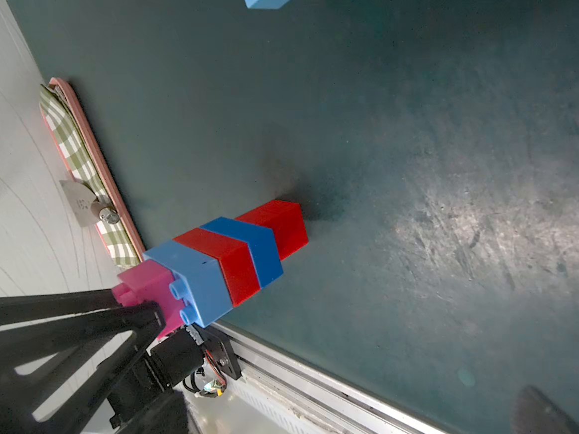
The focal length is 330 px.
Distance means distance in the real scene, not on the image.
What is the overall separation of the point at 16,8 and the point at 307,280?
0.682 meters

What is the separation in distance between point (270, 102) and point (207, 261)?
110 mm

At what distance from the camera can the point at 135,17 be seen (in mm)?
340

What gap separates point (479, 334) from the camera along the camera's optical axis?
173 millimetres

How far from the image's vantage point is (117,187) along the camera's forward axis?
0.587 meters

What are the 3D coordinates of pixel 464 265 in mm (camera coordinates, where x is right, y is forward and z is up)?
(94, 166, -24)

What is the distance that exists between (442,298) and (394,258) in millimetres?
35

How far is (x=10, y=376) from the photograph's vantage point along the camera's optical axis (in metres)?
0.156

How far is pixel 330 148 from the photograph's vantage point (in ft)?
0.690

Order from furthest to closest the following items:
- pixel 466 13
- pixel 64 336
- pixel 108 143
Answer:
1. pixel 108 143
2. pixel 64 336
3. pixel 466 13

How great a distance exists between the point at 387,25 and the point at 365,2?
0.63 inches

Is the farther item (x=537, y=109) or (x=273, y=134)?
(x=273, y=134)

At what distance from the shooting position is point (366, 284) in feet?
0.749

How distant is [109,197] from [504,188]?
59.8 cm

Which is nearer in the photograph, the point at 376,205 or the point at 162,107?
the point at 376,205

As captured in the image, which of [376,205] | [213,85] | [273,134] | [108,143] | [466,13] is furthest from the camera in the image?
[108,143]

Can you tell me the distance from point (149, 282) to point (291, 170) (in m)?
0.113

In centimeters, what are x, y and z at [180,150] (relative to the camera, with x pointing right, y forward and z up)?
(-11.0, 37.1, 6.4)

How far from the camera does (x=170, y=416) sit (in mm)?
95

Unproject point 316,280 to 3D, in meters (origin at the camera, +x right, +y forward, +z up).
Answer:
(0.024, 0.270, -0.048)

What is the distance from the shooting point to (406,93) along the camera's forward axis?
16.0cm

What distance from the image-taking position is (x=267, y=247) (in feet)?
0.713

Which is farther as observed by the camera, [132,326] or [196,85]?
[196,85]
